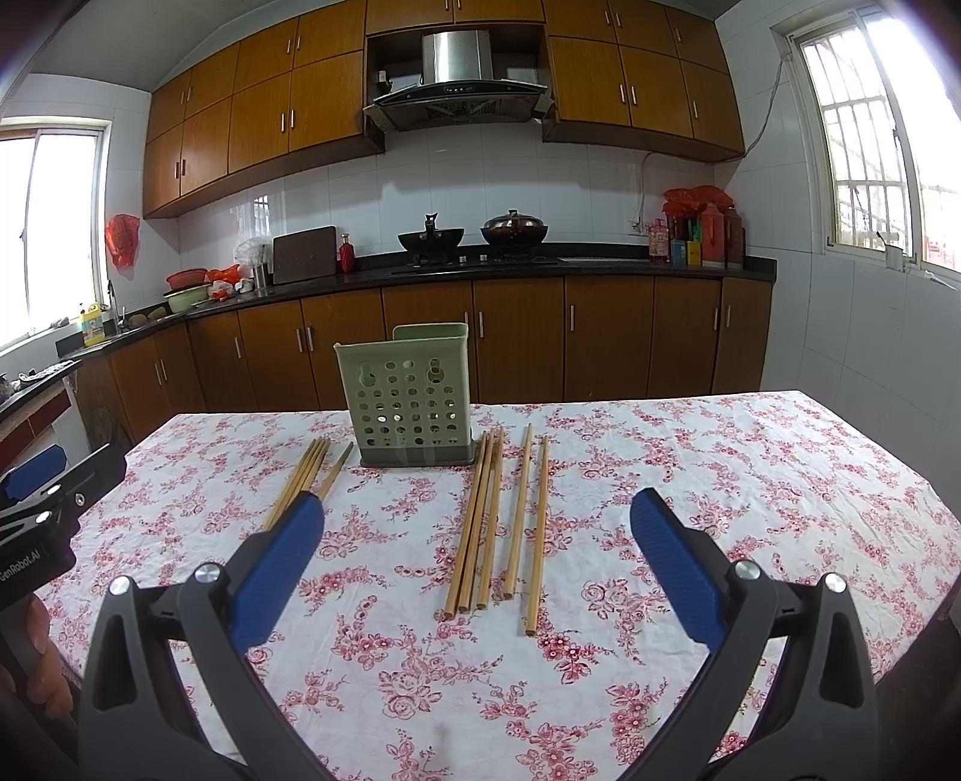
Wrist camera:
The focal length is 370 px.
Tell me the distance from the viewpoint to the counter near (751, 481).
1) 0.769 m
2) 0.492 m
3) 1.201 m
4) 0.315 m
4)
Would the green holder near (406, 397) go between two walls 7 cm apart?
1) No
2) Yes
1)
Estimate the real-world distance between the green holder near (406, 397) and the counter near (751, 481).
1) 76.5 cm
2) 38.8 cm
2)
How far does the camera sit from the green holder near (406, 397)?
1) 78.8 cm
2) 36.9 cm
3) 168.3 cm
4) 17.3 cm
2)
